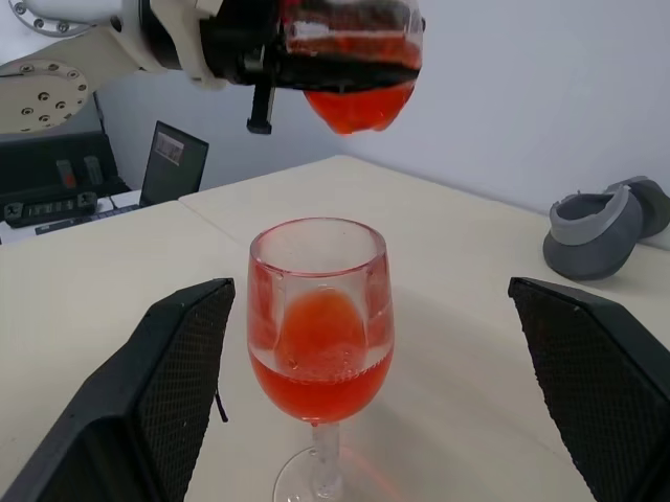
Can you tell how far the spot at pixel (146,322) is from the camera in cm? Number only.
7.2

distance from camera to the red drink at pixel (319,362) in cm? Number only.
17.2

How much further from the camera does the spot at pixel (378,334) appear to be than the spot at pixel (164,445) in cm? Number only.
12.2

From this vantage point, how far off is the spot at pixel (304,292) in cm? Number only.
16.7

Of the two, the spot at pixel (584,433) and the spot at pixel (350,344), which one is farther back?
spot at pixel (350,344)

How far does the spot at pixel (448,449) lie from the point of view of this shot in cm? Number only.
28.9

